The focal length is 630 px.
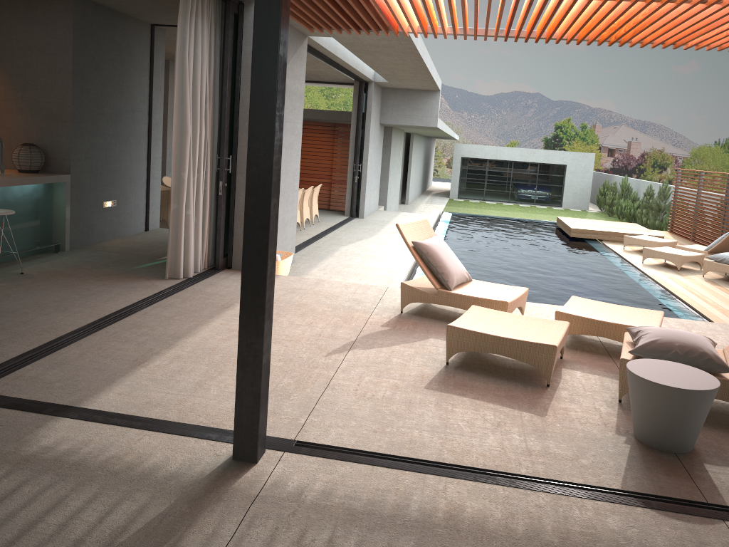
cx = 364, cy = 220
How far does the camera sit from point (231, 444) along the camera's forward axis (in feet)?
10.2

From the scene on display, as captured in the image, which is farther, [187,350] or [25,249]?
[25,249]

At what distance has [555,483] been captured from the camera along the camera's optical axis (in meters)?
2.97

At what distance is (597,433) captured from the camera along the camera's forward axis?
11.8 ft

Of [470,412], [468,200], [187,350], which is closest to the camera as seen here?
[470,412]

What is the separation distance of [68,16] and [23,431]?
5529 mm

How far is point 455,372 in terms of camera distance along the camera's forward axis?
439 centimetres

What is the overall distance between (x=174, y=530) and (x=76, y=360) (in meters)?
2.08

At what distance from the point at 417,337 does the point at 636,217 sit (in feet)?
71.5

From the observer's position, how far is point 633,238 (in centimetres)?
1305

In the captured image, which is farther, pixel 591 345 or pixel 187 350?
pixel 591 345

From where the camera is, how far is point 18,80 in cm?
734

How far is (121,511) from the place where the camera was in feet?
8.24

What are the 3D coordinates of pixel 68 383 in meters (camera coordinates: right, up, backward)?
(-1.76, -0.97, -3.74)

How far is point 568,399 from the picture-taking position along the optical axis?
13.3 feet

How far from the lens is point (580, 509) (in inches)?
109

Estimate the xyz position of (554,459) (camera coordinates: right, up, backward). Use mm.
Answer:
(980, -1231, -3250)

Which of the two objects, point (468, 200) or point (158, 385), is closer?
point (158, 385)

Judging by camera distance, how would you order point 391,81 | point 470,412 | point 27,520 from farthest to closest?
point 391,81 > point 470,412 > point 27,520

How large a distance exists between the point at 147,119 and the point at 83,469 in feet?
22.8

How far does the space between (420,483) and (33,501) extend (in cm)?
163

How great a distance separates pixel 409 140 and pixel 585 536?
25864 mm

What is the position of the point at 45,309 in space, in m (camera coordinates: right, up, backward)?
(-2.59, -0.72, -5.10)
